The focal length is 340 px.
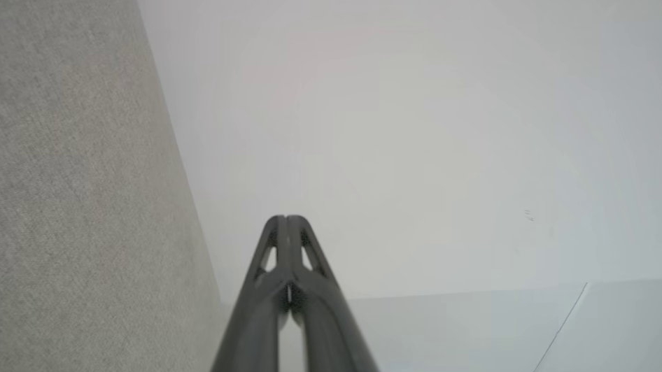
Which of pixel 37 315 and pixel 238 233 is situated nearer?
pixel 37 315

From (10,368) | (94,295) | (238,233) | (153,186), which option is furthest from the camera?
(238,233)

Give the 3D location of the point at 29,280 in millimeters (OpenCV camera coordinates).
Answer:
(-158, 50, 160)

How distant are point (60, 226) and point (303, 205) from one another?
1.794 ft

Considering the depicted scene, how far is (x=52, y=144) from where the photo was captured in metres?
0.18

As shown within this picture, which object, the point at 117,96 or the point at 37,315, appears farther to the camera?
the point at 117,96

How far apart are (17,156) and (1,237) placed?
4.3cm

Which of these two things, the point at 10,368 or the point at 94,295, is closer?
the point at 10,368

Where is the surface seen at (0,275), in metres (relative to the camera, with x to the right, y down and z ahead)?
(-0.158, 0.044, 0.144)

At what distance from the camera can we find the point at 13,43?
0.16 metres

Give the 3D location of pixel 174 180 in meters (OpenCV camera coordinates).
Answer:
(-0.182, -0.006, 0.381)

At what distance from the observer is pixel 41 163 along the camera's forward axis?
6.80 inches

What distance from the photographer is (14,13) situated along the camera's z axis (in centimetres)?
15.8

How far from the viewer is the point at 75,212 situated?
19.9 cm

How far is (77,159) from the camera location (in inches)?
8.00

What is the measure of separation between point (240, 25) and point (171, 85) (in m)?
0.16

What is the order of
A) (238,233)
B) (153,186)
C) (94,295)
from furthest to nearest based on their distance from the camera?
1. (238,233)
2. (153,186)
3. (94,295)

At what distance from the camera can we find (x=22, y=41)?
0.536 feet

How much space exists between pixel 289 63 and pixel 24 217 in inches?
17.85

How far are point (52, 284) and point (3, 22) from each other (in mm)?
145

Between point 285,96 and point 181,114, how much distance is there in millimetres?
190

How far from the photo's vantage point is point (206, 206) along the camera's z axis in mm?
702

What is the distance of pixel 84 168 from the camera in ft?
0.69
